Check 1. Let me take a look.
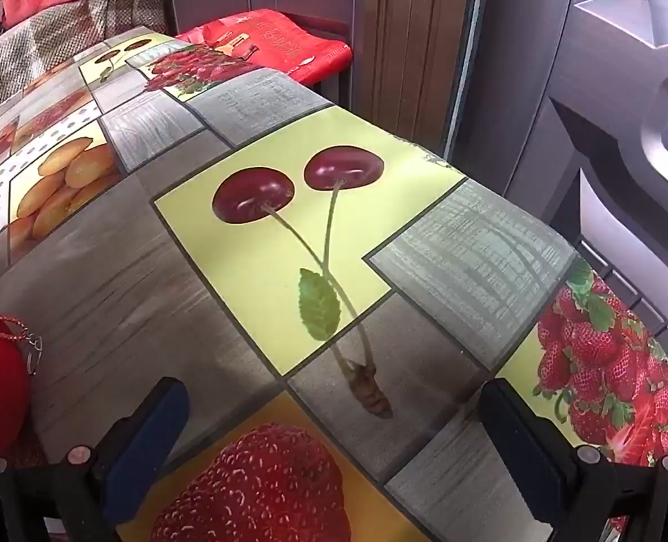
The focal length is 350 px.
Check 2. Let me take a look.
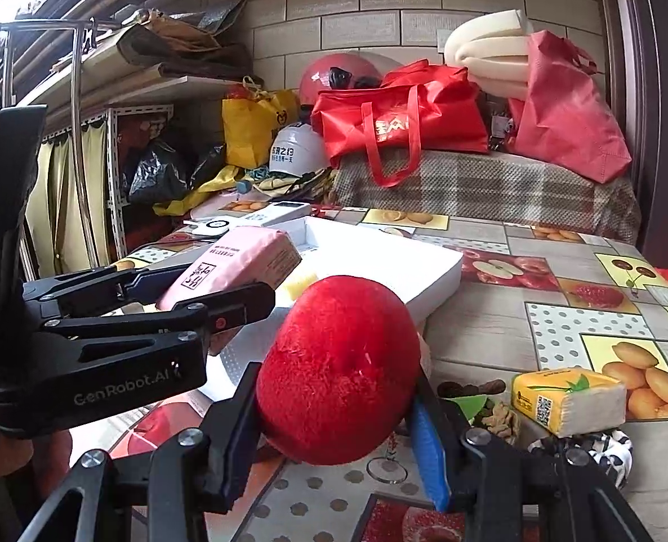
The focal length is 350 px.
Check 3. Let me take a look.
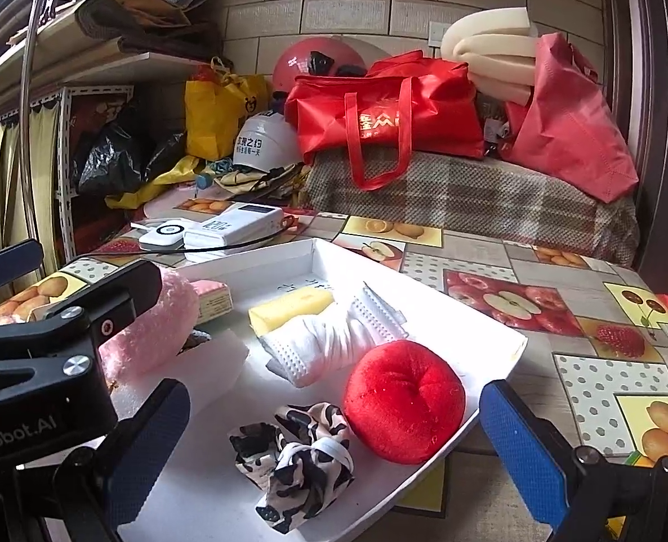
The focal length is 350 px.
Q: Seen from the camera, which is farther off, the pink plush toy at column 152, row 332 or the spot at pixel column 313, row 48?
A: The spot at pixel column 313, row 48
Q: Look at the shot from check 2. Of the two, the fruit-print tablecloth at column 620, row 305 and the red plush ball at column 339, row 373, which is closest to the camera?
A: The red plush ball
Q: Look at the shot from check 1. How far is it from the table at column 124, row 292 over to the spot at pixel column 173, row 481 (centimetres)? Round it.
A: 8 cm
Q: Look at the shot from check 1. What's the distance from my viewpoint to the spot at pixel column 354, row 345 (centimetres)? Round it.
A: 12 cm
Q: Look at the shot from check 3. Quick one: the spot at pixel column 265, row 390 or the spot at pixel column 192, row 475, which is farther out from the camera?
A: The spot at pixel column 265, row 390
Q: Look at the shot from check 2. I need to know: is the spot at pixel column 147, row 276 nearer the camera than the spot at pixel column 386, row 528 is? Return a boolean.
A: False
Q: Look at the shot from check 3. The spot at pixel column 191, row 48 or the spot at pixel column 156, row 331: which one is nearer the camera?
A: The spot at pixel column 156, row 331
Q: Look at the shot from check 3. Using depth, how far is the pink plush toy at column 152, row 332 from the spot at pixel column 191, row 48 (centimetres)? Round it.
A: 100 cm
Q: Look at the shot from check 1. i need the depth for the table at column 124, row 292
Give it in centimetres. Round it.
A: 13 cm
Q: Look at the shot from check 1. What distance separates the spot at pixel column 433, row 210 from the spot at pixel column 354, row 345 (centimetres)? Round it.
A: 7 cm
